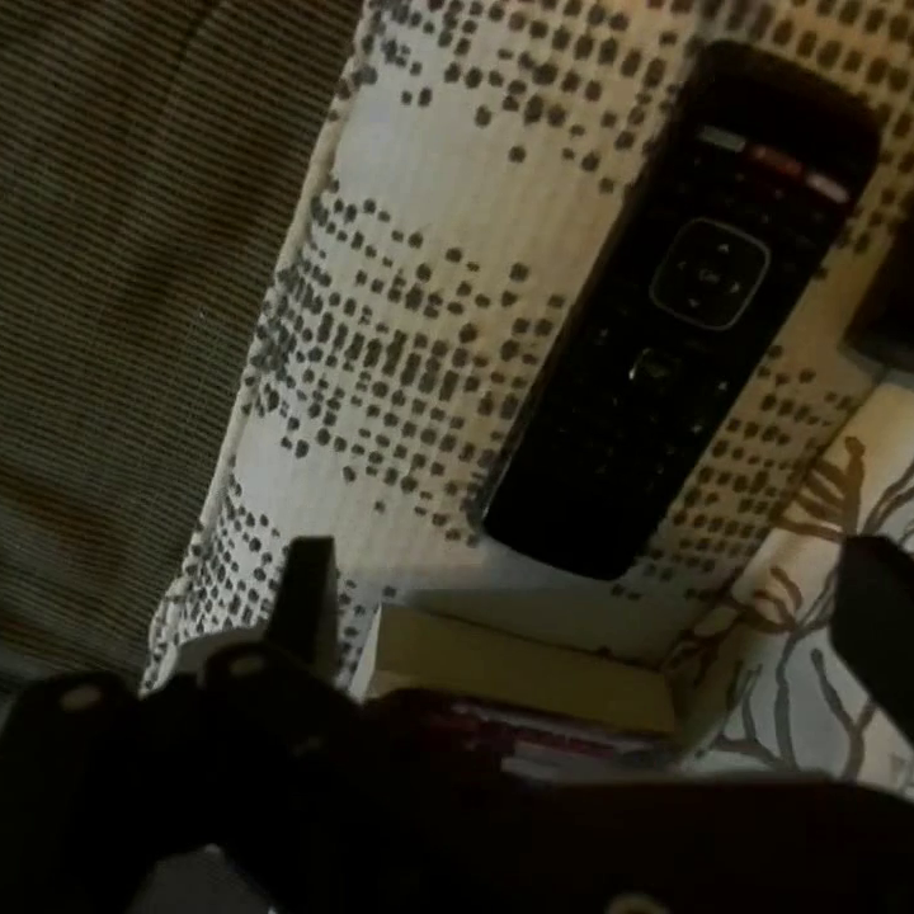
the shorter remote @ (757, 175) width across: 5cm
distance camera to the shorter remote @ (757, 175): 24cm
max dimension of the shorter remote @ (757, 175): 15cm
